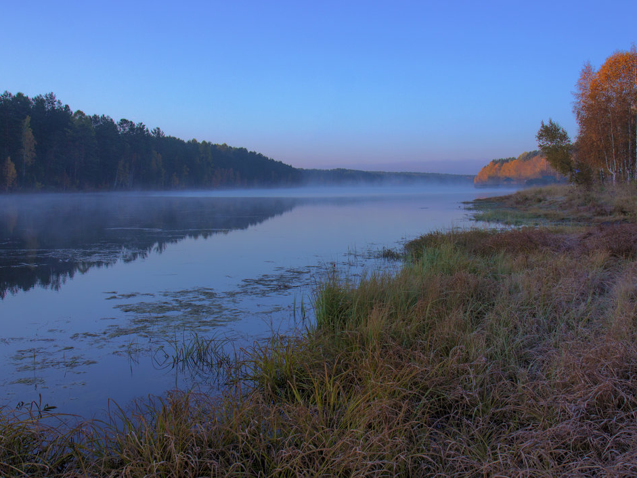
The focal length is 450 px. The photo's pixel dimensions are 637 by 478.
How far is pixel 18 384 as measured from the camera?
15.0 ft

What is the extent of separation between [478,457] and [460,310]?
2.73m

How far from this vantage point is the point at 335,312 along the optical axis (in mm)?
6136

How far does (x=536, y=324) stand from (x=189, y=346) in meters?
4.07

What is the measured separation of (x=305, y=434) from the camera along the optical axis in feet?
9.50

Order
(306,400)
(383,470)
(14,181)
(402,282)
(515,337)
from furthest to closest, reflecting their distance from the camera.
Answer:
(14,181)
(402,282)
(515,337)
(306,400)
(383,470)

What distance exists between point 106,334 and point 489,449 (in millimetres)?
5077

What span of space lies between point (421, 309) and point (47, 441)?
400 cm

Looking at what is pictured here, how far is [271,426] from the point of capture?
10.3ft

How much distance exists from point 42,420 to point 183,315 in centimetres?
312

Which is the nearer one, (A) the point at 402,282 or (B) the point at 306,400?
(B) the point at 306,400

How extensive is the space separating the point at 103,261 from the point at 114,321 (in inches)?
223

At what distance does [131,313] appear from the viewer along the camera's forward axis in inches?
279

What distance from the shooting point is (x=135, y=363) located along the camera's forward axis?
16.7 ft

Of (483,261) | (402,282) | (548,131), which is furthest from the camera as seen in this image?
(548,131)

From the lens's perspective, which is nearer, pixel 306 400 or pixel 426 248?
pixel 306 400

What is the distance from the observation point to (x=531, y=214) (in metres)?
24.4

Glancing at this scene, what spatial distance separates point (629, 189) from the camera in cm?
2373

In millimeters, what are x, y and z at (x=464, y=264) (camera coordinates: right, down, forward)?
(2800, 487, 8601)

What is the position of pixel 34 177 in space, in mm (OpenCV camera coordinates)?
(-33950, -7318, 55655)

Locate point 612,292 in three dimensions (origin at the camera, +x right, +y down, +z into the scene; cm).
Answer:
(386, 71, 584)

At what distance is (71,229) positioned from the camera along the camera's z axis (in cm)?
1946

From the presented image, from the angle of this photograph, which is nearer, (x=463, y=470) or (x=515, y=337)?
(x=463, y=470)
